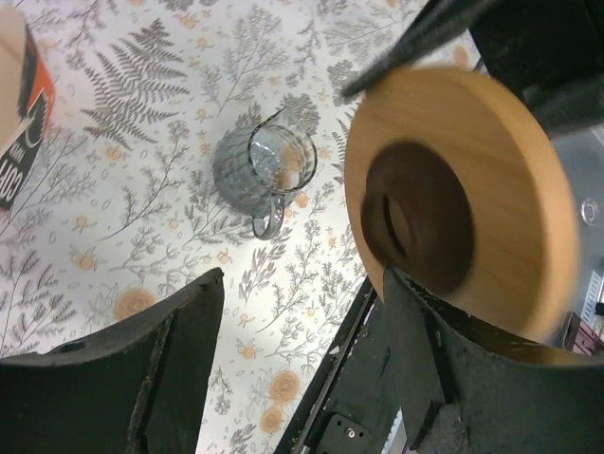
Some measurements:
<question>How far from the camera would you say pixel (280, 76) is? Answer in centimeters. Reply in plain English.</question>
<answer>Pixel (280, 76) sits about 48.8 cm away.</answer>
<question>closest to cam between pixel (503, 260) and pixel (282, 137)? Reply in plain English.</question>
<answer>Pixel (503, 260), I think.</answer>
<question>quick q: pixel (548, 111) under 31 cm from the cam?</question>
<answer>Yes.</answer>
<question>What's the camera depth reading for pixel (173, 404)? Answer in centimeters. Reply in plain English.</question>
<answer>Pixel (173, 404) sits about 9.3 cm away.</answer>
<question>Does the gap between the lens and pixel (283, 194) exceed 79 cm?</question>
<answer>No.</answer>
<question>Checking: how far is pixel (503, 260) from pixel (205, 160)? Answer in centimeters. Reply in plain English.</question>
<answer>Somewhere around 37.7 cm.</answer>
